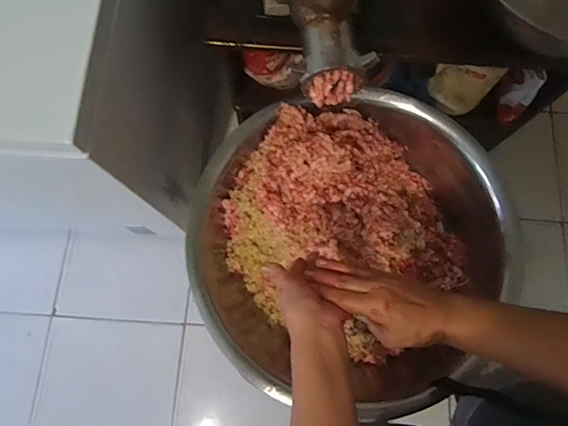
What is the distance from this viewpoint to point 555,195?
1477 millimetres

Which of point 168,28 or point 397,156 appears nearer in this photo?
point 397,156

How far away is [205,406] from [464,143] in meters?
1.013

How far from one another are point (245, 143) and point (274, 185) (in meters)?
0.153

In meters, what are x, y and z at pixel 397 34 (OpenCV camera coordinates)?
(0.222, -0.350, 0.809)

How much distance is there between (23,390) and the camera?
1.446m

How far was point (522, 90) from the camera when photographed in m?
0.891

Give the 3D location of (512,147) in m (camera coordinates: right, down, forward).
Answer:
(0.824, -0.238, 1.507)

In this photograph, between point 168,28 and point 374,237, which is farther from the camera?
point 168,28

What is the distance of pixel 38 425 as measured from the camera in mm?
1257

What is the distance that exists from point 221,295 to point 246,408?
59.1 centimetres

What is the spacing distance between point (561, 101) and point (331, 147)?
4.188ft

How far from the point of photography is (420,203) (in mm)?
895

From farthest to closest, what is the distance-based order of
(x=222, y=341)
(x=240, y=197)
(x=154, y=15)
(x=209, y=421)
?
1. (x=209, y=421)
2. (x=154, y=15)
3. (x=240, y=197)
4. (x=222, y=341)

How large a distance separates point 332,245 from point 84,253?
2.907 ft

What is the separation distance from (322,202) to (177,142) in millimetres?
645

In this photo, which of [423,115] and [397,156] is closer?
[423,115]

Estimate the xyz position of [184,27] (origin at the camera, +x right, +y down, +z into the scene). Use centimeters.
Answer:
(-28.5, -53.4, 120.4)

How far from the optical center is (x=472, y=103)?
36.22 inches

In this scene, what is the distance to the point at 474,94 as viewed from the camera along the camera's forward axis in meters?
0.901

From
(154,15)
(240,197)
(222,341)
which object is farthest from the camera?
(154,15)

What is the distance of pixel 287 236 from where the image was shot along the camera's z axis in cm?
82.0

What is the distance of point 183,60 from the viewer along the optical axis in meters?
1.237
